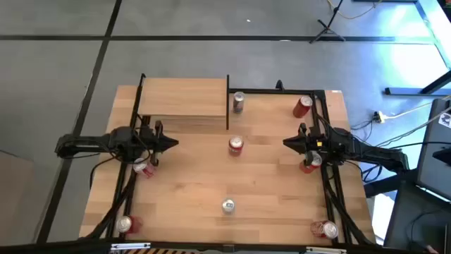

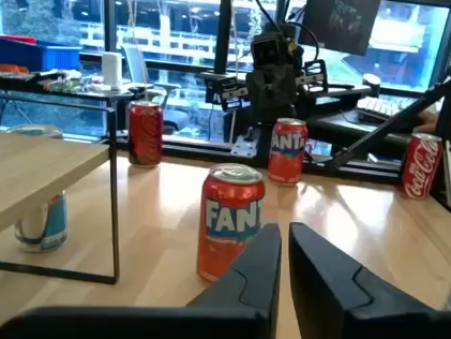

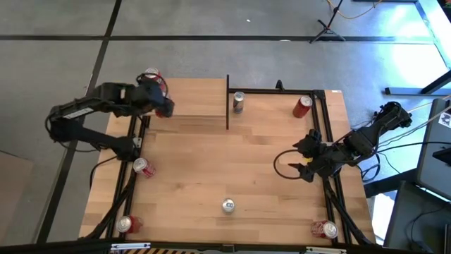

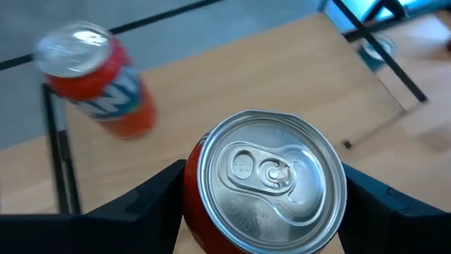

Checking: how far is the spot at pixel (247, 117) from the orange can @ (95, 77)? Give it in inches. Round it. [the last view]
5 in

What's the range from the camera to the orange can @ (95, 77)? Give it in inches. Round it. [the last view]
7 in

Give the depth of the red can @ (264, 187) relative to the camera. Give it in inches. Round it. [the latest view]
3 in

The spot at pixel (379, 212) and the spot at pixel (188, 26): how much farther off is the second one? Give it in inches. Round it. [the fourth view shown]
61 in

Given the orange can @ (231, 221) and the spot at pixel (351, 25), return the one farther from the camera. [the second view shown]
the spot at pixel (351, 25)

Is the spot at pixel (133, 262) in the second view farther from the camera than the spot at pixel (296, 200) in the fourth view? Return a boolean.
true

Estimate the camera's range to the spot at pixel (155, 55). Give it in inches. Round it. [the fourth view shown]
59 in

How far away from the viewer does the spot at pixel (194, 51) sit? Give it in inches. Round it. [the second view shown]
130 in

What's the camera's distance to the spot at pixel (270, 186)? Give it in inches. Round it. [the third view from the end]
26 in

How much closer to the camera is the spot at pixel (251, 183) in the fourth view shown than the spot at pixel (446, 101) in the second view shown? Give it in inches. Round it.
23 in

